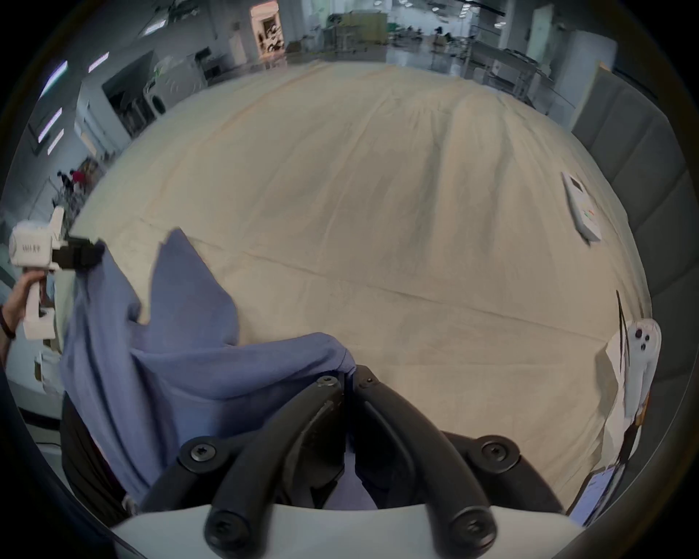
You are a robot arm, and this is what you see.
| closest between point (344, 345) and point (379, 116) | point (344, 345) |
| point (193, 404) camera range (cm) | 10.3 |
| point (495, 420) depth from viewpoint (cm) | 9.4 |
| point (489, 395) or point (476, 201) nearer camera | point (489, 395) |
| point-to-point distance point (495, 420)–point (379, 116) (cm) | 34.3 |
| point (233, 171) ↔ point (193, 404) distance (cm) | 23.3 |
